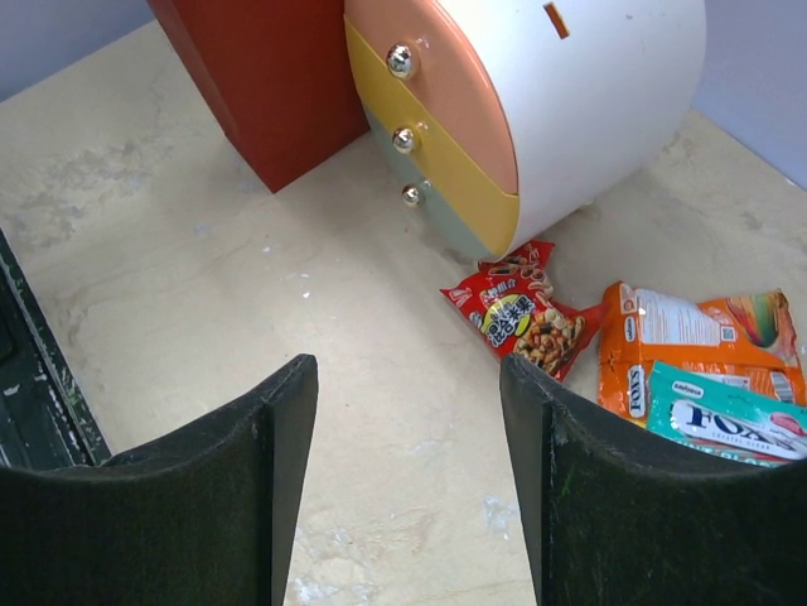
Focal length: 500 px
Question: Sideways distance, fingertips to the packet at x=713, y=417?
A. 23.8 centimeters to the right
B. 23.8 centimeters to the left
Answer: A

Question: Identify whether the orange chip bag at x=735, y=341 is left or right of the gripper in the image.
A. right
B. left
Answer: A

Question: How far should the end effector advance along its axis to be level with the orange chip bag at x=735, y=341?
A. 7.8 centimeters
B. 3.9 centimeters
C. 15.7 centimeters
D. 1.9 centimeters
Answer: C

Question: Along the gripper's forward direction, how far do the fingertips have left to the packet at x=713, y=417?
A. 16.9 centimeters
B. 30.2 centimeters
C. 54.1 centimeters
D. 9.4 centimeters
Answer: D

